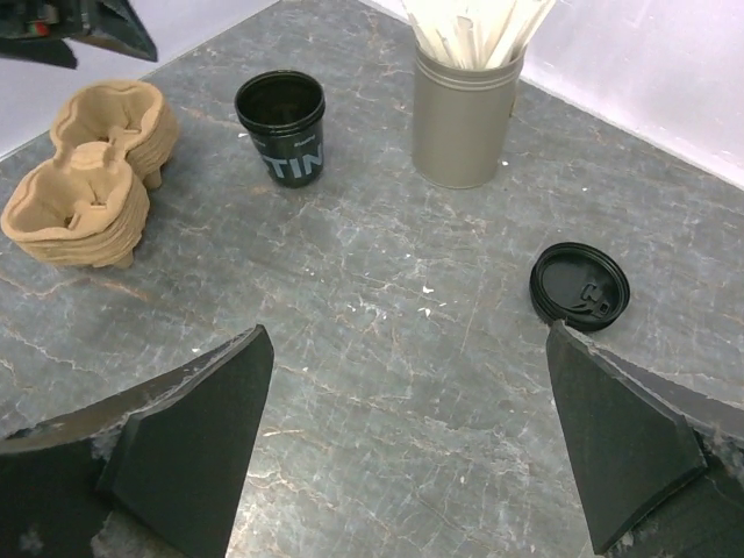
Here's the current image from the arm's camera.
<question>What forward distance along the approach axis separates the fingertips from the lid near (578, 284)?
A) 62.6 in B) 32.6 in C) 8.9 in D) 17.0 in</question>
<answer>C</answer>
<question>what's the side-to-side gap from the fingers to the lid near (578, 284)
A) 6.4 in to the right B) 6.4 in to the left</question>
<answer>A</answer>
